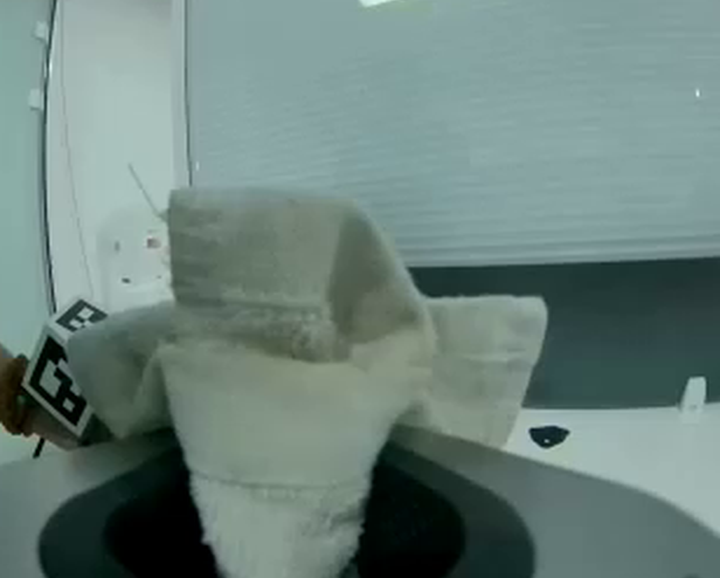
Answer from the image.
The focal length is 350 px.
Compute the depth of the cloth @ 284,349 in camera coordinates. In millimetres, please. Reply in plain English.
From where the picture was taken, the cloth @ 284,349 is about 78mm away.
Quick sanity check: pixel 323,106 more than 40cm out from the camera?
Yes.
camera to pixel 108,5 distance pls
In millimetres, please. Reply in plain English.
The camera is separated from pixel 108,5 by 1036mm.
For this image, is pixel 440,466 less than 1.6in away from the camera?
No.
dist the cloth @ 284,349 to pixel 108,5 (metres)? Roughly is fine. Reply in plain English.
The Euclidean distance from the cloth @ 284,349 to pixel 108,5 measures 1.95m.
